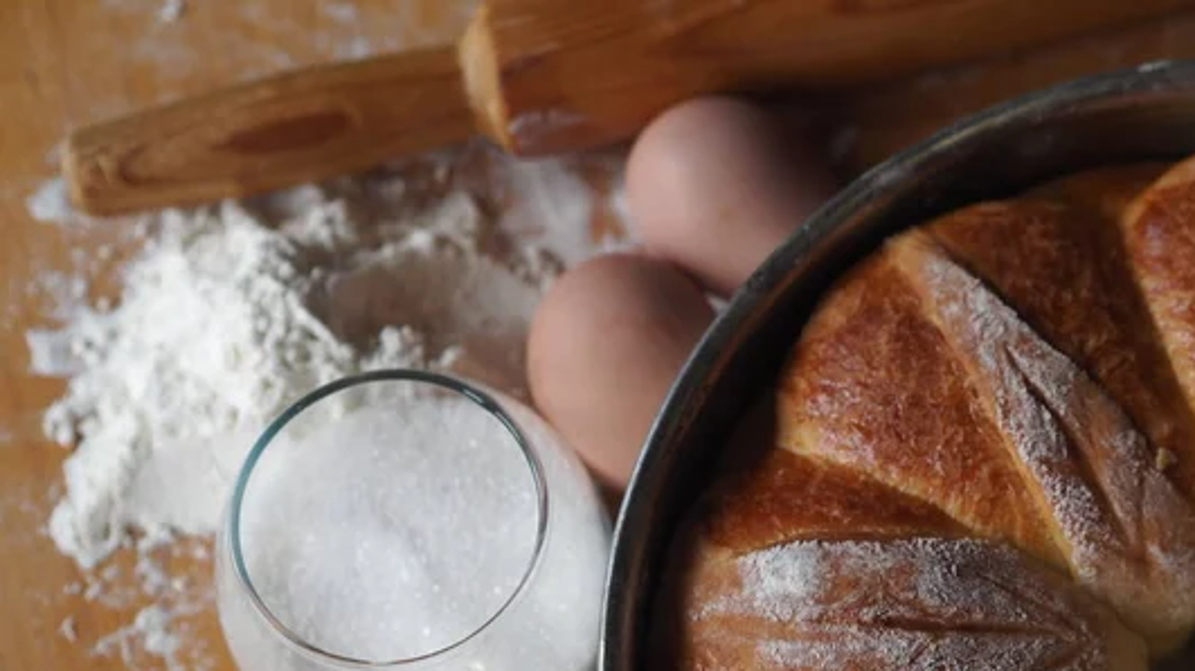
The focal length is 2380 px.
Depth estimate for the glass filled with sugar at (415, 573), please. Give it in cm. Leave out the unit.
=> 60.0
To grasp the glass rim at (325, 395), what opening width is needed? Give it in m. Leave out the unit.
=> 0.081
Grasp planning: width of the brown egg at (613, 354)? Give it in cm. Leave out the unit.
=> 4.0
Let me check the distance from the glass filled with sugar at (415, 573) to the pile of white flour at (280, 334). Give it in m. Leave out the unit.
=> 0.088
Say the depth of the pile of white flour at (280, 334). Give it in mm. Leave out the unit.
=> 645
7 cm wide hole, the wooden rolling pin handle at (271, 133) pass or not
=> yes
